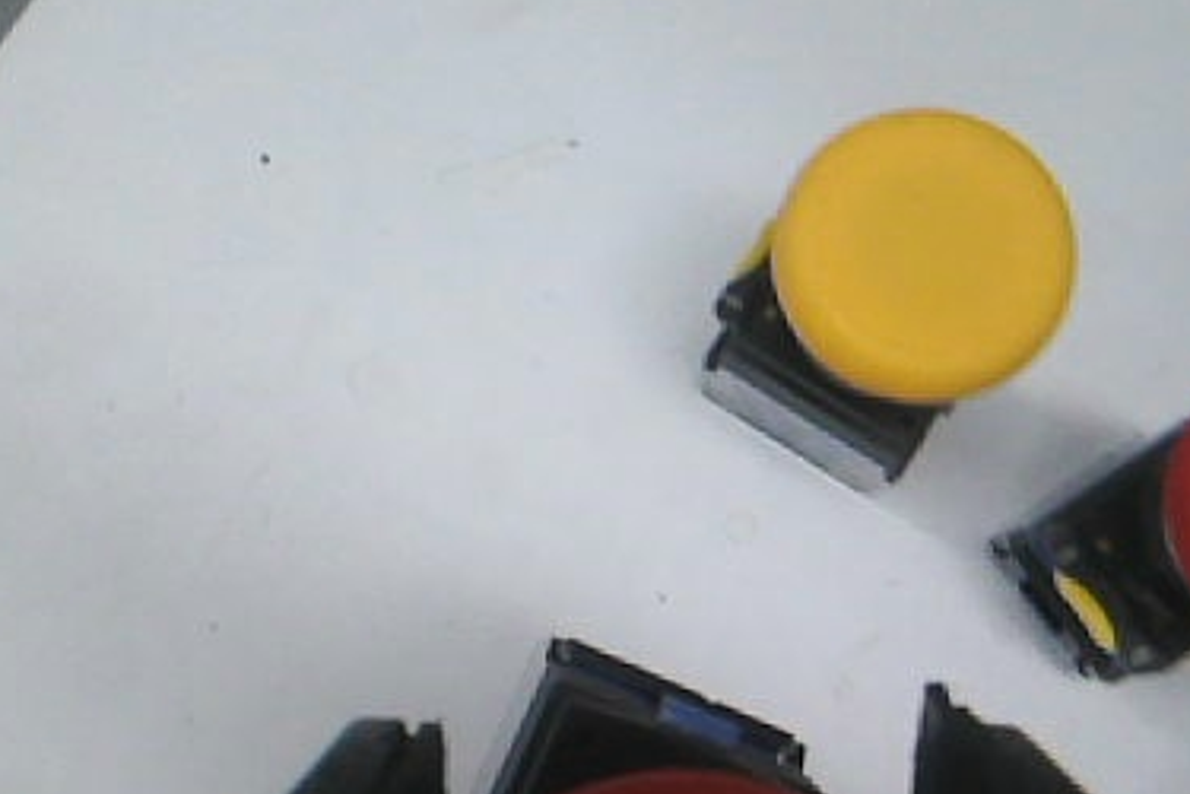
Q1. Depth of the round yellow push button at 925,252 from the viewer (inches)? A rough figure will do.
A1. 8 in from the camera.

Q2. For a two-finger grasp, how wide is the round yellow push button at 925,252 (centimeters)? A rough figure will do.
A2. 4 cm wide.

